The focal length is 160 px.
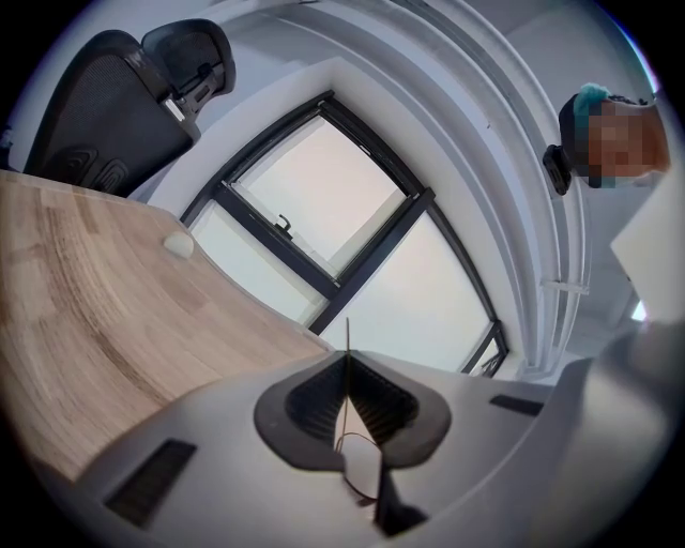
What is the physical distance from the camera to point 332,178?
0.800 m

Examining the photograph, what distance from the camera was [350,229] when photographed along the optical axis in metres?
0.872

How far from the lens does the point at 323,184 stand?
795 millimetres

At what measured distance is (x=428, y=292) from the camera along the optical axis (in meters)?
1.067

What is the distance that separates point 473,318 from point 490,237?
0.883 metres

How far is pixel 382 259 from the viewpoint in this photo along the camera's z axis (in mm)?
841

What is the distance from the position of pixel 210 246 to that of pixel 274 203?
0.396 meters

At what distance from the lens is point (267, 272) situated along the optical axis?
77.0 cm

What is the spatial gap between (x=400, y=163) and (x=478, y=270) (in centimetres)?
101.5

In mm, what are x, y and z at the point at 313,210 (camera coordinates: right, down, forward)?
(-157, -337, 805)

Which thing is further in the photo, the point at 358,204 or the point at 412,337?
the point at 412,337

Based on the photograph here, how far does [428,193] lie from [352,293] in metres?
0.771

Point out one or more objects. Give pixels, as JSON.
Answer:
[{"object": "thin stick-like spoon", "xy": [348, 339]}]

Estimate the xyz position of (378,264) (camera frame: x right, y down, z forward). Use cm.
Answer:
(18.6, -5.0, 83.9)

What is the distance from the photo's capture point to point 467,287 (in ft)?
3.847

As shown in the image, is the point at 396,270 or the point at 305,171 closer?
the point at 305,171

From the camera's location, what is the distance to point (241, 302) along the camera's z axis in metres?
0.359

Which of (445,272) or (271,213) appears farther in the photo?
(445,272)
